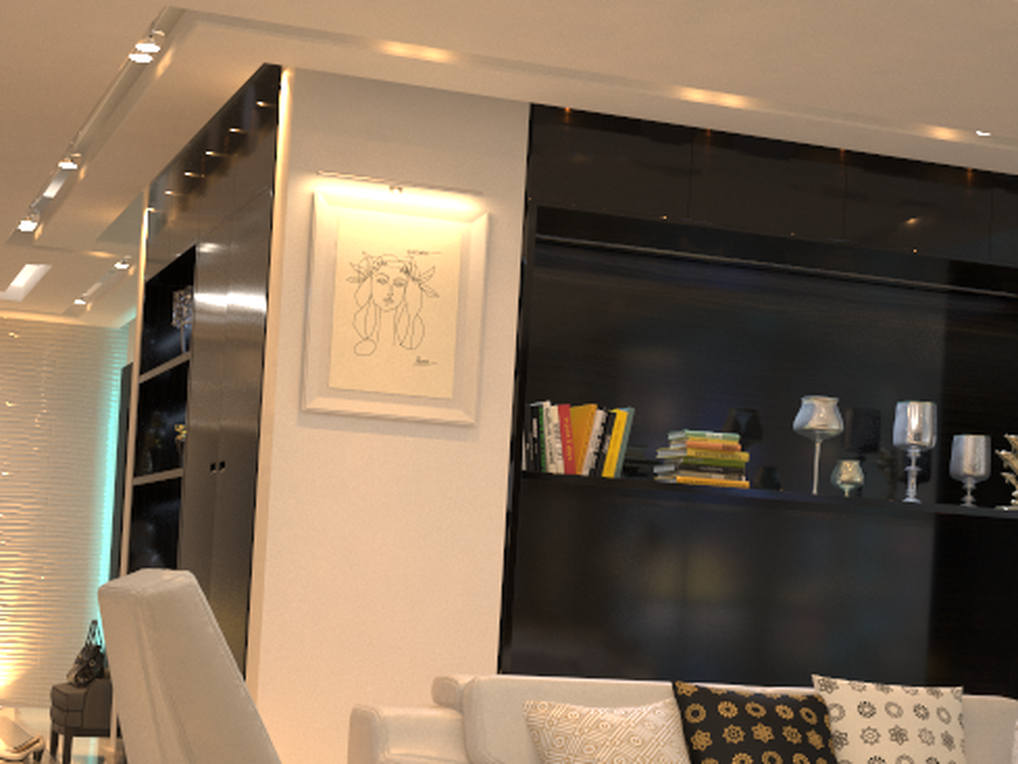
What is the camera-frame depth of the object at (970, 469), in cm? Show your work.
Edges: (973, 433), (967, 506)
Physical size across the view ≈ 28.8 cm
Size in the image = √((973 - 967)² + (506 - 433)²) = 73 px
Focal length ≈ 1850 px
Depth = focal length · physical size / size in the image = 1850 · 28.8 / 73 = 729.9 cm
